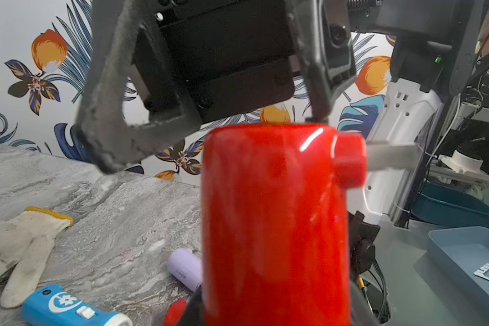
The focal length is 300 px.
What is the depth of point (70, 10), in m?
0.646
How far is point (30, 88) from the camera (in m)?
0.691
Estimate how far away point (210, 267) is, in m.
0.064
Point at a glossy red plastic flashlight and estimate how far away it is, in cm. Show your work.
Position in the image: (278, 175)
Endpoints: (202, 269), (347, 269)
Apparent span = 347 - 202 = 145 px
Physical span ≈ 3.2 cm
Distance = focal length × physical span / apparent span = 300 × 3.2 / 145 = 6.6 cm
